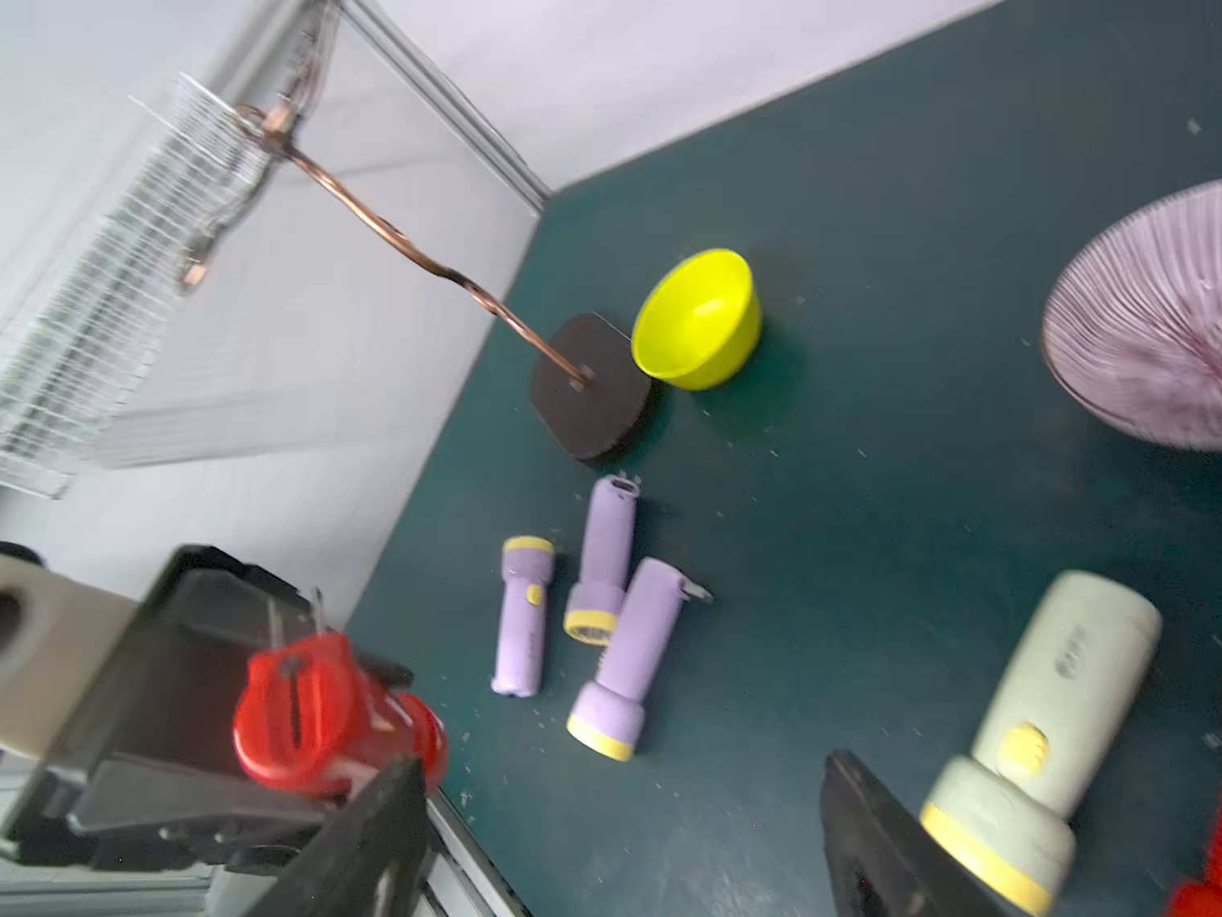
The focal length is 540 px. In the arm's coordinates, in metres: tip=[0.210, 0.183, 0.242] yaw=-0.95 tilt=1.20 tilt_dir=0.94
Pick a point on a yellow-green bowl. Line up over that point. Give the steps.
Yellow-green bowl: at (699, 318)
Spot straight below the gripper: (949, 855)
Gap right in the image ≈ -0.079 m
Gap up in the image ≈ 0.376 m
Image right, in the arm's axes = (cos(yaw), sin(yaw)) = (cos(-0.95), sin(-0.95)) = (0.582, -0.813)
Image up, in the arm's axes = (-sin(yaw), cos(yaw)) = (0.813, 0.582)
Move = gap right × image right + gap up × image up = -0.079 × (0.582, -0.813) + 0.376 × (0.813, 0.582) = (0.260, 0.283) m
Target = tip + move = (0.210, 0.183) + (0.260, 0.283) = (0.470, 0.466) m
Length of the move = √(0.260² + 0.283²) = 0.384 m
Already lined up (within 0.02 m)? 0.384 ≥ 0.02, so no
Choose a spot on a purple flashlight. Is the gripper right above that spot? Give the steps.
Purple flashlight: at (606, 714)
Spot straight below the gripper: (949, 855)
Gap right in the image ≈ -0.170 m
Gap up in the image ≈ 0.074 m
Image right, in the arm's axes = (cos(yaw), sin(yaw)) = (cos(-0.95), sin(-0.95)) = (0.582, -0.813)
Image up, in the arm's axes = (-sin(yaw), cos(yaw)) = (0.813, 0.582)
Move = gap right × image right + gap up × image up = -0.170 × (0.582, -0.813) + 0.074 × (0.813, 0.582) = (-0.039, 0.181) m
Target = tip + move = (0.210, 0.183) + (-0.039, 0.181) = (0.171, 0.364) m
Length of the move = √((-0.039)² + 0.181²) = 0.185 m
Lined up (within 0.02 m)? 0.185 ≥ 0.02, so no
